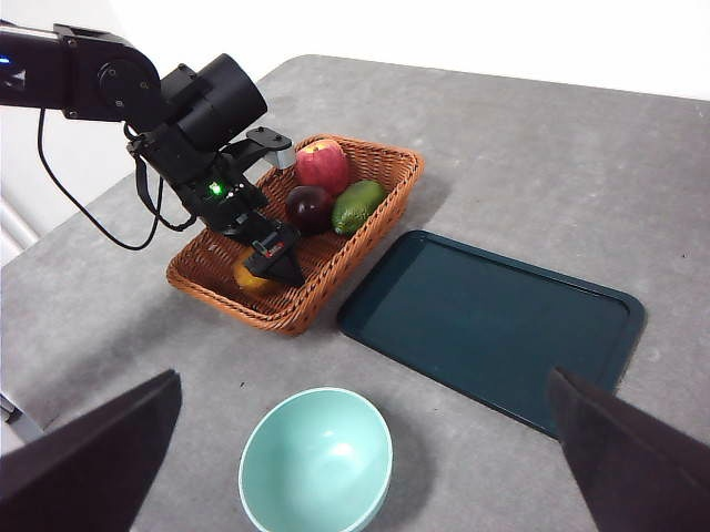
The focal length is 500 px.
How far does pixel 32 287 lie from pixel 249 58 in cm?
67.1

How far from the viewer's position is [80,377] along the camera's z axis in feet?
1.836

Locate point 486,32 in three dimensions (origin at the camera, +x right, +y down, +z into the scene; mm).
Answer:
(190, -362, 782)

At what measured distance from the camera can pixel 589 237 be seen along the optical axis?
1.780 ft

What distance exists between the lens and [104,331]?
23.67 inches

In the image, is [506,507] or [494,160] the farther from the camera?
[494,160]

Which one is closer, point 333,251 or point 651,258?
point 651,258

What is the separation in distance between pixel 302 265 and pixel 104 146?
40.86 inches

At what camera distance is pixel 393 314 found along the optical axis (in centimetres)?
52.3

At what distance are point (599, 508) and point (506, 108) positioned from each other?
72.2 centimetres

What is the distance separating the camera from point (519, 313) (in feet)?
1.612

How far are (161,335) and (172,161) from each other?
23.3 cm

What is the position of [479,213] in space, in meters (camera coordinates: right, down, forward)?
(0.140, -0.062, 0.604)

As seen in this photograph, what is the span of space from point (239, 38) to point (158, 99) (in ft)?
2.524

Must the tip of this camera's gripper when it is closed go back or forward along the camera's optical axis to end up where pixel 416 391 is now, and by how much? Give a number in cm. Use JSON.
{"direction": "forward", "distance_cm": 33.8}

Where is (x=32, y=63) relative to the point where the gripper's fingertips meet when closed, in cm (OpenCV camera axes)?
(-22.7, -16.7, 21.7)

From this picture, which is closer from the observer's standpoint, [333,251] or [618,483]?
[618,483]

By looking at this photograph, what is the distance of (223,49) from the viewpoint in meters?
1.127

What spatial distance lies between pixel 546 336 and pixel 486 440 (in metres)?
0.116

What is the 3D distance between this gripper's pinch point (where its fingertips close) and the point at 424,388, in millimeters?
354

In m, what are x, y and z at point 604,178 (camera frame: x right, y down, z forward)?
(0.286, -0.102, 0.599)

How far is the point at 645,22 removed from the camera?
0.645m

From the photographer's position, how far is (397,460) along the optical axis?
0.424 meters

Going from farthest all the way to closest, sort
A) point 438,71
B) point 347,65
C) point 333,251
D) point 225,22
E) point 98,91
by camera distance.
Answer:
1. point 225,22
2. point 347,65
3. point 438,71
4. point 333,251
5. point 98,91

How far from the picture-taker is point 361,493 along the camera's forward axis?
0.399m

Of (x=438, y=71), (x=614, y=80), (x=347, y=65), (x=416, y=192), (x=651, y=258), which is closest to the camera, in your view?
(x=651, y=258)

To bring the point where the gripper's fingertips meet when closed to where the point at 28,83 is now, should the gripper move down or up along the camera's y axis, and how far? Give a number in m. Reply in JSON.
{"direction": "up", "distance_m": 0.155}
